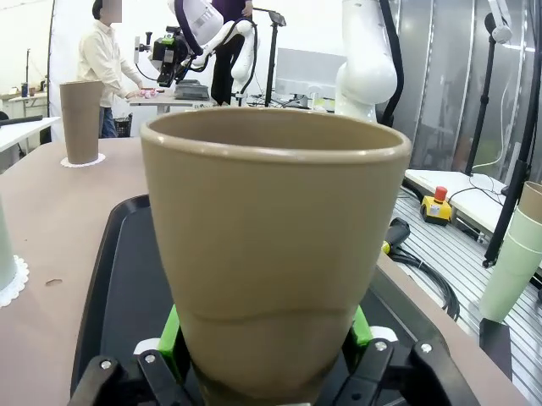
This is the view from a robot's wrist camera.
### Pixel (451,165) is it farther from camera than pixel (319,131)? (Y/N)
Y

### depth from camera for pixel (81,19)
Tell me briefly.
213.9 centimeters from the camera.

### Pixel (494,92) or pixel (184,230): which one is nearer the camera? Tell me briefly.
I'd say pixel (184,230).

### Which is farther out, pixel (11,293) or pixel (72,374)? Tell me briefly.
Pixel (11,293).

